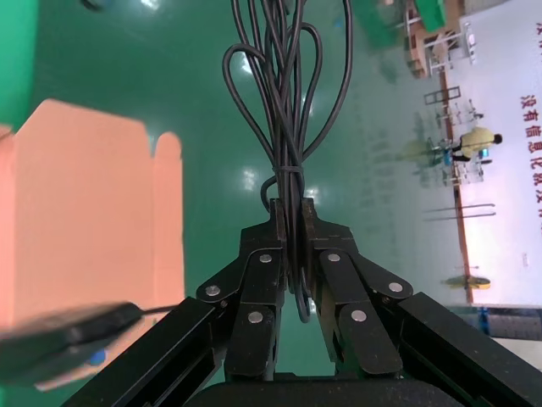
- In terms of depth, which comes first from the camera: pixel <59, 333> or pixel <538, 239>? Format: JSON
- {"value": "pixel <59, 333>"}
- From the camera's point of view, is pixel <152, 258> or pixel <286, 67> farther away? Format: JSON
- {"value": "pixel <152, 258>"}
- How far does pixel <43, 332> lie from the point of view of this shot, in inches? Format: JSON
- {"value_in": 15.6}
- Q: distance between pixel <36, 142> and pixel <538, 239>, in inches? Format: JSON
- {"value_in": 205.2}
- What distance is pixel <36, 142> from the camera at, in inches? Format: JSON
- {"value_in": 15.6}
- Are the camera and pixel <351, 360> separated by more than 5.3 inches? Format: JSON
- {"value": false}
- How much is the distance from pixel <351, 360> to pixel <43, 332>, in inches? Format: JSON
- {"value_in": 16.8}
